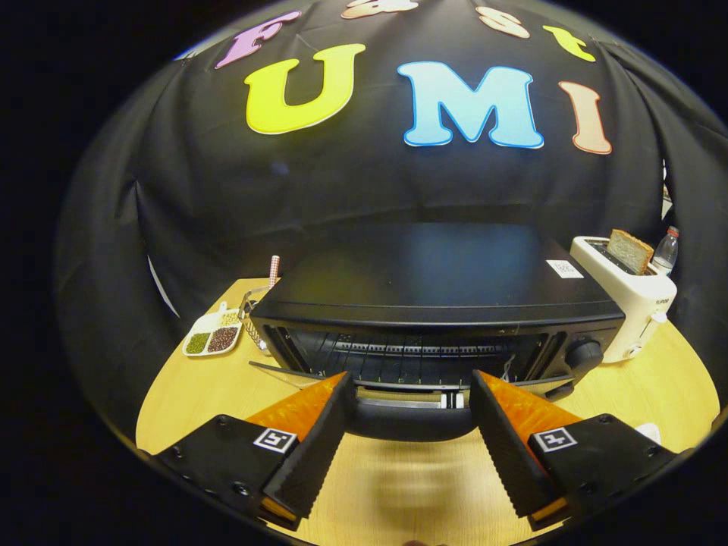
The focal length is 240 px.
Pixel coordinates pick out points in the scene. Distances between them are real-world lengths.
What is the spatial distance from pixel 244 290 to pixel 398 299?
0.553 meters

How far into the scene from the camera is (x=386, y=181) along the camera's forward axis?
1.658 ft

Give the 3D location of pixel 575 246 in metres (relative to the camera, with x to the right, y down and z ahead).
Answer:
(0.352, -0.057, 0.295)

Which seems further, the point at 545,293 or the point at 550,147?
the point at 550,147

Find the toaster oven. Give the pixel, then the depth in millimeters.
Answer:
(434, 303), 178 millimeters

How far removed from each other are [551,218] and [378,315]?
591mm

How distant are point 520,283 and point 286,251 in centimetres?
55.6

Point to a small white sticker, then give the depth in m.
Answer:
(564, 268), 0.184 m

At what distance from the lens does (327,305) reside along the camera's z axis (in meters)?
0.199

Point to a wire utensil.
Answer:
[244, 305]

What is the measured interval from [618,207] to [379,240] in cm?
76.5

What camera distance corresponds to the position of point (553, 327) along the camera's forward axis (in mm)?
133

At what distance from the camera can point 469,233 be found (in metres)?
0.301

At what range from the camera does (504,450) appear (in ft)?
0.190

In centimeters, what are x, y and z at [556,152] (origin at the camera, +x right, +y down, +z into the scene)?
(45.6, -36.2, 39.1)

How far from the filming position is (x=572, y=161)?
1.282ft

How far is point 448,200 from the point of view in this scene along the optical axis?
1.663ft

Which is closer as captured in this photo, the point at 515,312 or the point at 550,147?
the point at 515,312

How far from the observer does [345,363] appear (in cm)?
31.6

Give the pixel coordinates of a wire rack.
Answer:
[411, 356]

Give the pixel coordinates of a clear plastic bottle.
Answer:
(667, 250)

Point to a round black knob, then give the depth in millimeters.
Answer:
(584, 355), 126 millimeters

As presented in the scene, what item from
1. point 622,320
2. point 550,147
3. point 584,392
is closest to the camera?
point 622,320
